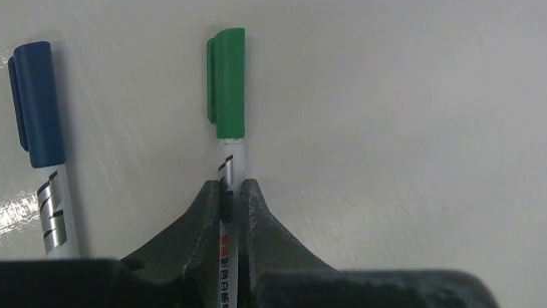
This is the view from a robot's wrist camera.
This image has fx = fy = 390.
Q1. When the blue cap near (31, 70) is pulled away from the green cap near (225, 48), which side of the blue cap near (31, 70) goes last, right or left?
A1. right

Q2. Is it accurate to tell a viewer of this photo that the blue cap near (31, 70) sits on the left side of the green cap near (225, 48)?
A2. yes

